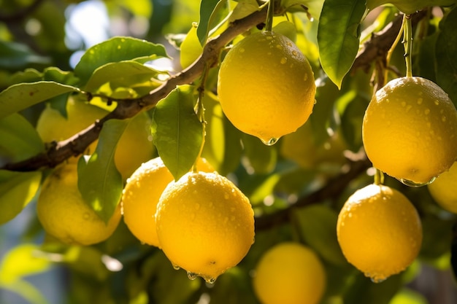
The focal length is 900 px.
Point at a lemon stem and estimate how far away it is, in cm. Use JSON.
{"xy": [201, 114], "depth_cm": 62.4}
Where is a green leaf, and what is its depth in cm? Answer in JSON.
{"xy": [103, 172], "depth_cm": 66.2}
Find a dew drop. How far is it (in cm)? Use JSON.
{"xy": [415, 183], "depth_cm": 58.5}
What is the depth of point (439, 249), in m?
0.921
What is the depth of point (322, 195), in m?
0.936
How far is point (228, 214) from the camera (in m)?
0.590
